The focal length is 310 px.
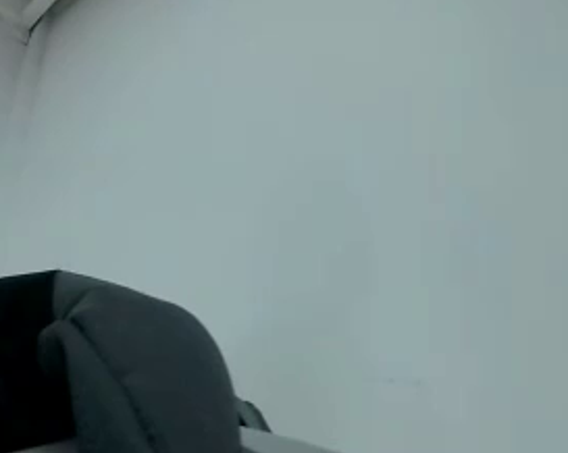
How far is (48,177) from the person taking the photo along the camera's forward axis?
999mm

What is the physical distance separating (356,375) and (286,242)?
0.911ft

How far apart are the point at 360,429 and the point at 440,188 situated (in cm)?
43.2

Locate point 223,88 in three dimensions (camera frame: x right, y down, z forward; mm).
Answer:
(-138, -355, 772)

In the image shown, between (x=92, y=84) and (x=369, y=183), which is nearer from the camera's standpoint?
(x=369, y=183)

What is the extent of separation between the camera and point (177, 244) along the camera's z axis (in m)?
0.72

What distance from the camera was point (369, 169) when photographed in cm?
60.9

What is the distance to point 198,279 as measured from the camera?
2.240ft

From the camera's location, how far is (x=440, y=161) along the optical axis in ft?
1.86

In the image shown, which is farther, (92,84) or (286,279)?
(92,84)

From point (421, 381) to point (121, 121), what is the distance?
1026 mm

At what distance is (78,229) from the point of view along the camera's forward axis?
0.87m

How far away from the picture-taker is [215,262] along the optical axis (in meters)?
0.68

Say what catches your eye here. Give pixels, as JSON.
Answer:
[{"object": "padded black strap", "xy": [148, 439]}]

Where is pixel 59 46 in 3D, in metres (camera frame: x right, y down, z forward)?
(-1.047, -0.963, 1.215)

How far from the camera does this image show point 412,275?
54.4 cm

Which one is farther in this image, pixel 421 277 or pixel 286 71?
pixel 286 71

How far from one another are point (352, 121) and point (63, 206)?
0.95 m
